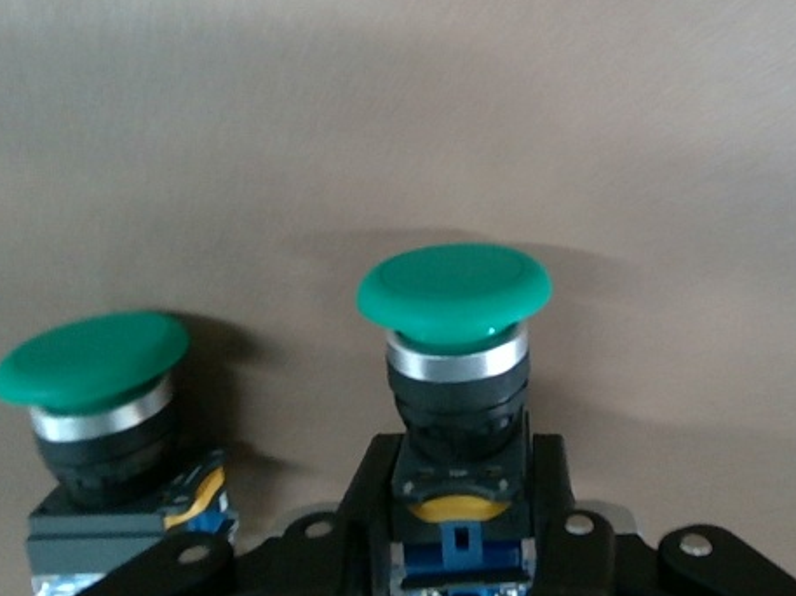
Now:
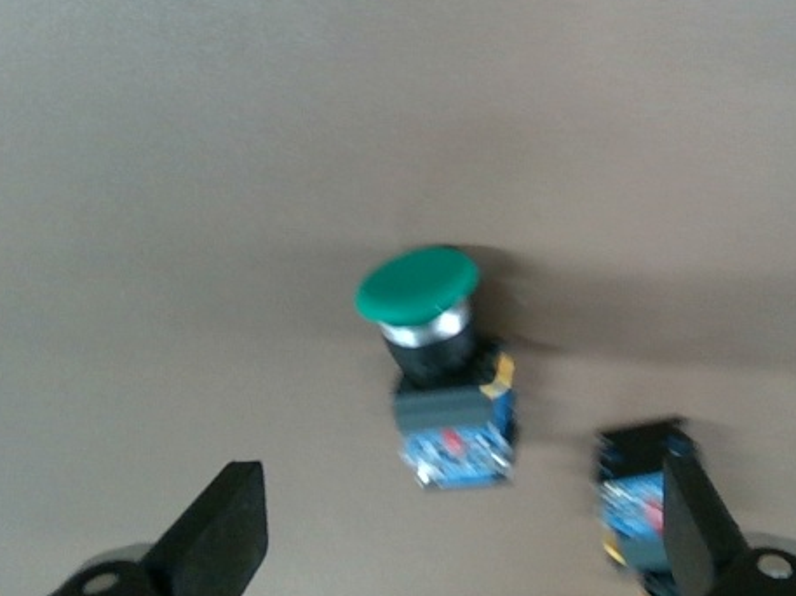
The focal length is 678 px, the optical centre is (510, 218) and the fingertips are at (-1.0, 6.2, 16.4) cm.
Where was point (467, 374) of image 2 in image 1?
[153, 495]
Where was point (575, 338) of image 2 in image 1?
[325, 454]
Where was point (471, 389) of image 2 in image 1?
[150, 518]
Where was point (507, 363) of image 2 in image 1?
[216, 483]
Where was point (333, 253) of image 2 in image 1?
[9, 301]
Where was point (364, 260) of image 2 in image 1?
[48, 315]
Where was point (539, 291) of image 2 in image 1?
[279, 386]
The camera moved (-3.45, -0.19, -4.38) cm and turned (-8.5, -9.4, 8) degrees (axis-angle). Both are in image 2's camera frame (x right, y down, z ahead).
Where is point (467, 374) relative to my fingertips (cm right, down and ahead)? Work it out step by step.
In image 1: (153, 495)
Lens distortion: small
Corrected for the turn = (153, 495) rotated by (8.5, 9.4, -8) degrees = (328, 404)
Parallax in x = 328 − 467 = -139 px
Pixels from centre = 328 − 510 = -182 px
Depth = (focal length × move right − pixels from centre × move ahead) ÷ parallax = (678 × (-3.45) − (-182) × (-4.38)) ÷ (-139) = (-2339.1 − 797.16) ÷ (-139) = -3136.26 ÷ (-139) = 22.6 cm
Right of the camera = (x − centre x) × depth ÷ focal length = (467 − 510) × 22.6 ÷ 678 = -1.4 cm
Down from the camera = (y − centre y) × depth ÷ focal length = (374 − 218) × 22.6 ÷ 678 = 5.2 cm
From the fingertips = (right, down, depth) − fingertips = (-1.4, 5.2, 22.6) − (-1.0, 6.2, 16.4) = (-0.4, -1.0, 6.2) cm
Between the fingers? no
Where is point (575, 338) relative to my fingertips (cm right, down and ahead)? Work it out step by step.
In image 1: (325, 454)
Lens distortion: small
Corrected for the turn = (325, 454) rotated by (8.5, 9.4, -8) degrees = (470, 356)
Parallax in x = 470 − 575 = -105 px
Pixels from centre = 470 − 510 = -40 px
Depth = (focal length × move right − pixels from centre × move ahead) ÷ parallax = (678 × (-3.45) − (-40) × (-4.38)) ÷ (-105) = (-2339.1 − 175.2) ÷ (-105) = -2514.3 ÷ (-105) = 23.9 cm
Right of the camera = (x − centre x) × depth ÷ focal length = (575 − 510) × 23.9 ÷ 678 = 2.3 cm
Down from the camera = (y − centre y) × depth ÷ focal length = (338 − 218) × 23.9 ÷ 678 = 4.2 cm
From the fingertips = (right, down, depth) − fingertips = (2.3, 4.2, 23.9) − (-1.0, 6.2, 16.4) = (3.3, -2.0, 7.5) cm
Between the fingers? no
